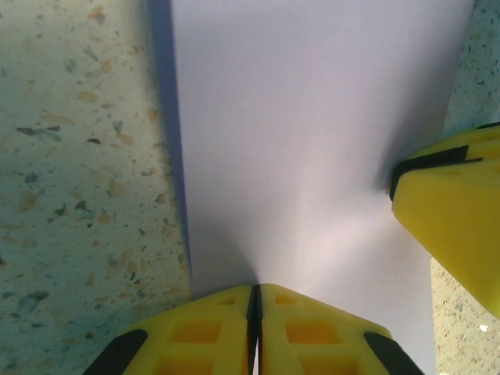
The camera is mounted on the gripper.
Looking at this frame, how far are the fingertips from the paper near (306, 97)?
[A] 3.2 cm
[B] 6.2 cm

[B]

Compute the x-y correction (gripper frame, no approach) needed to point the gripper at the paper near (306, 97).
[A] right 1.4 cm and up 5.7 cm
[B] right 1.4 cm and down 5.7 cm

[A]

